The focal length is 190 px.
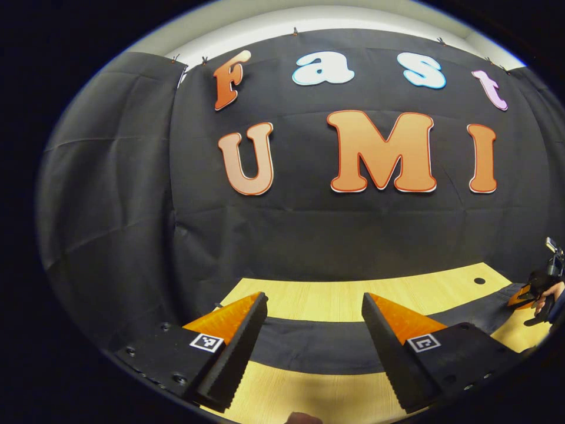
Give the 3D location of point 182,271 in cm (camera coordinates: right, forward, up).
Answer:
(-51.0, 79.8, -32.0)

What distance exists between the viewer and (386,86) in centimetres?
40.7

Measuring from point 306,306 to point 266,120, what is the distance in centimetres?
73.7

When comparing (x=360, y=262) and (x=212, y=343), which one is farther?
(x=360, y=262)

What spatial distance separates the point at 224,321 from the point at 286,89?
73.3 cm

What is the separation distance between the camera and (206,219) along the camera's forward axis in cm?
80.9

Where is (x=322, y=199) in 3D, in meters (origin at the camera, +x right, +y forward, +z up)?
(0.129, 0.597, 0.047)

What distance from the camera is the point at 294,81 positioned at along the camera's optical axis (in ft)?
1.742

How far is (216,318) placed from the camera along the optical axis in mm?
101

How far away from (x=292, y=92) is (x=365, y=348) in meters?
0.902

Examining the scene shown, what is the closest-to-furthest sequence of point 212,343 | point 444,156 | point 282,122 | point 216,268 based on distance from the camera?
point 212,343, point 444,156, point 282,122, point 216,268

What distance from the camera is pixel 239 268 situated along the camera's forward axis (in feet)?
2.609

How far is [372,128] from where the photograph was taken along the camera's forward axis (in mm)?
472

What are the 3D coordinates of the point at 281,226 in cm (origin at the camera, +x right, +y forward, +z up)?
(-0.6, 68.0, -5.9)

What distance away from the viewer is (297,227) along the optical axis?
65.4 cm

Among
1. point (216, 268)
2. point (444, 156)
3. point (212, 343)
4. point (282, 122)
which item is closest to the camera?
point (212, 343)

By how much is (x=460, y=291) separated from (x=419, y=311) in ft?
0.722

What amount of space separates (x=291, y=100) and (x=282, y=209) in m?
0.447

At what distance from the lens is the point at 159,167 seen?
2.445 ft

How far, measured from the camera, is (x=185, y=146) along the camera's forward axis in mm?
765

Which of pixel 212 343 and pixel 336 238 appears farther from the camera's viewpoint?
pixel 336 238

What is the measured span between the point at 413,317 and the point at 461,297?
0.649 meters

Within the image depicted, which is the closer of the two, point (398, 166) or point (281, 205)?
point (398, 166)
